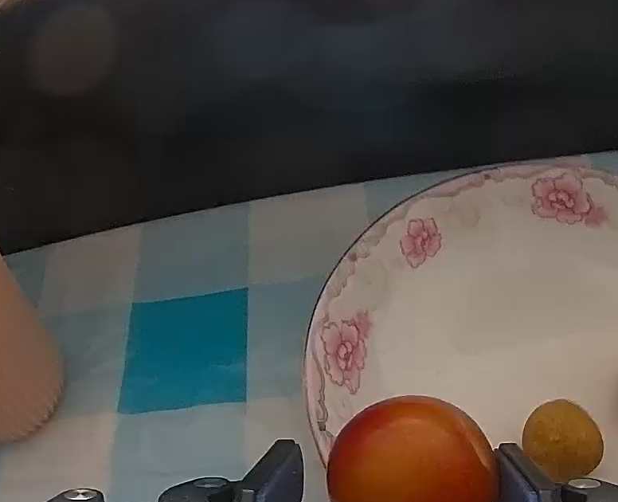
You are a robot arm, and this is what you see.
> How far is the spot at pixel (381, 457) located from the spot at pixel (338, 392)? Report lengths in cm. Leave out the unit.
7.0
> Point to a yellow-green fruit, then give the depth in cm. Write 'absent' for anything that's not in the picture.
(561, 437), 16.4 centimeters
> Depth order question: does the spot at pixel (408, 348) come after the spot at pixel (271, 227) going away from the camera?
no
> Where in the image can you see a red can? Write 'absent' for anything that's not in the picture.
absent
